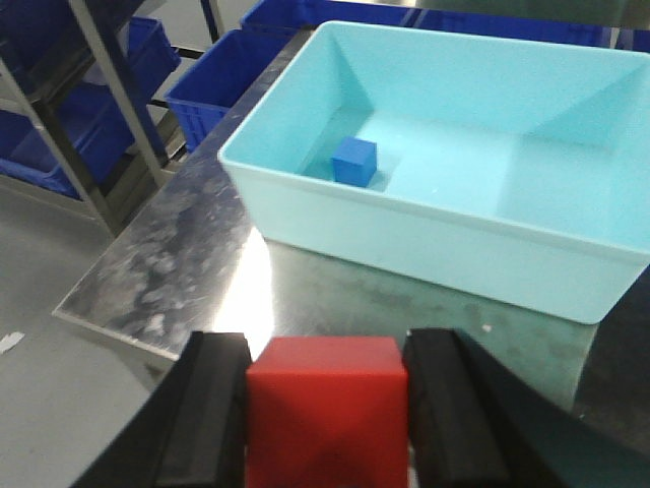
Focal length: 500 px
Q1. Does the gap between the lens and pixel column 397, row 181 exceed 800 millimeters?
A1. nope

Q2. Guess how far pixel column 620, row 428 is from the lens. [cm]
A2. The camera is 32.5 centimeters from pixel column 620, row 428.

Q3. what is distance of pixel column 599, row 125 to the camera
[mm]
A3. Roughly 488 millimeters.

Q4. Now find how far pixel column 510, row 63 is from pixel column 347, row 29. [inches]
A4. About 6.4 inches, straight-line.

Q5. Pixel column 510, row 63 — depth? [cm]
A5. I'd estimate 47.3 centimeters.

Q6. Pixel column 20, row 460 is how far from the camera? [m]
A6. Depth: 1.067 meters.

